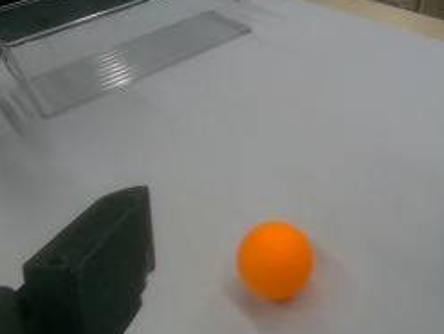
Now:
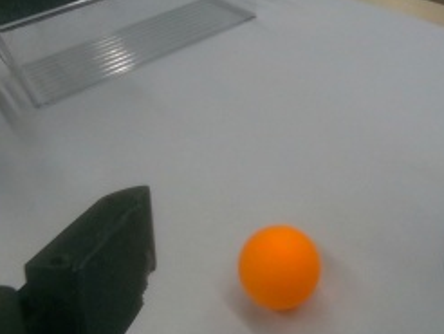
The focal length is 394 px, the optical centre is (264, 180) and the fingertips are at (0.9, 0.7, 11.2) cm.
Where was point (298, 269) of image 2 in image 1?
[293, 263]
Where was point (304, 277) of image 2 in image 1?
[299, 270]
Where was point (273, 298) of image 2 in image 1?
[270, 290]
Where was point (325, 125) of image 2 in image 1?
[319, 130]
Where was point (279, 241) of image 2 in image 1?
[275, 236]
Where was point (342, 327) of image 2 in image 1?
[335, 319]
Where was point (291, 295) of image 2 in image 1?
[287, 287]
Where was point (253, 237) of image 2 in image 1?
[251, 232]
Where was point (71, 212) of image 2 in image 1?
[76, 213]
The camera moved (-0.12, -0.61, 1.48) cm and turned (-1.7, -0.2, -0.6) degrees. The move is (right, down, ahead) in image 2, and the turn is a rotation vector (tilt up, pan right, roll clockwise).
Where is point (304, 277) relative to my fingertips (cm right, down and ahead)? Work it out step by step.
Match in image 1: (299, 270)
Lens distortion: small
With the camera's turn undone = (299, 270) rotated by (1.7, 0.2, 0.6) degrees = (299, 258)
Shift in y = 258 - 277 = -19 px
Pixels from centre = 258 - 180 = 78 px
Depth = (focal length * move down - pixels from centre * move ahead) / shift = (394 * (-0.61) - 78 * 1.48) / (-19) = (-240.34 - 115.44) / (-19) = -355.78 / (-19) = 18.7 cm
Right of the camera = (x - centre x) * depth / focal length = (304 - 264) * 18.7 / 394 = 1.9 cm
Down from the camera = (y - centre y) * depth / focal length = (277 - 180) * 18.7 / 394 = 4.6 cm
From the fingertips = (right, down, depth) - fingertips = (1.9, 4.6, 18.7) - (0.9, 0.7, 11.2) = (1.0, 3.9, 7.5) cm
Between the fingers? no
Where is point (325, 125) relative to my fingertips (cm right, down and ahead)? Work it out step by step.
Match in image 1: (319, 130)
Lens distortion: small
With the camera's turn undone = (319, 130) rotated by (1.7, 0.2, 0.6) degrees = (321, 119)
Shift in y = 119 - 125 = -6 px, too small to triangulate
Estimated depth ≈ 30.1 cm
Right of the camera = (x - centre x) * depth / focal length = (325 - 264) * 30.1 / 394 = 4.7 cm
Down from the camera = (y - centre y) * depth / focal length = (125 - 180) * 30.1 / 394 = -4.2 cm
From the fingertips = (right, down, depth) - fingertips = (4.7, -4.2, 30.1) - (0.9, 0.7, 11.2) = (3.8, -4.9, 18.9) cm
Between the fingers? no
